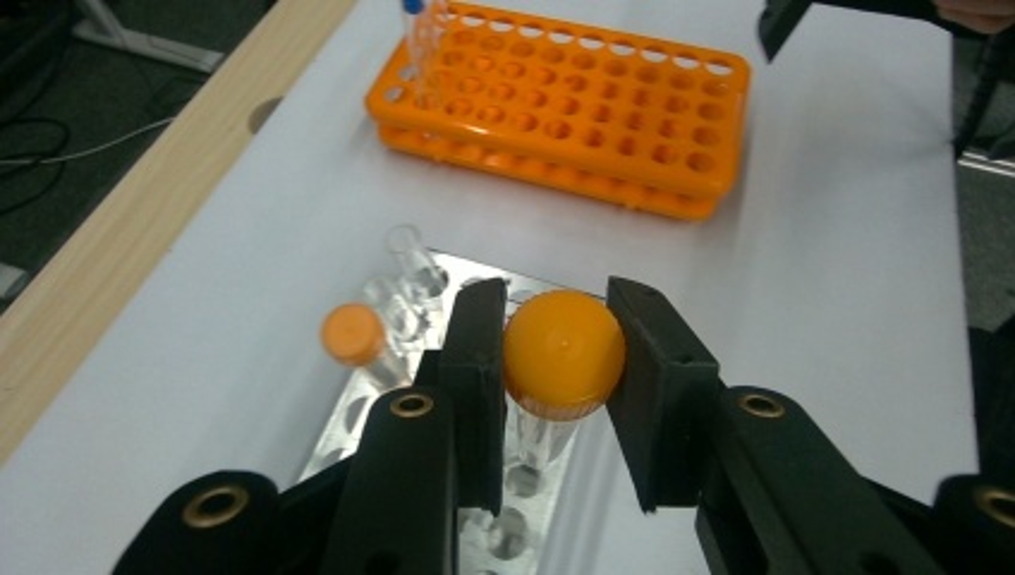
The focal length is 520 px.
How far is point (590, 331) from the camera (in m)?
0.089
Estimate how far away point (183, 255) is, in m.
0.350
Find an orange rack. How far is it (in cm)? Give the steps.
Position in the image: (587, 111)
Edges: (384, 71), (741, 143)
Apparent size = sqrt((741 - 384)^2 + (143 - 71)^2) = 364 px
Actual size ≈ 24.1 cm
Distance from the camera = focal length * actual size / apparent size = 520 * 24.1 / 364 = 34.4 cm
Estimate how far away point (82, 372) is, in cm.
31.2
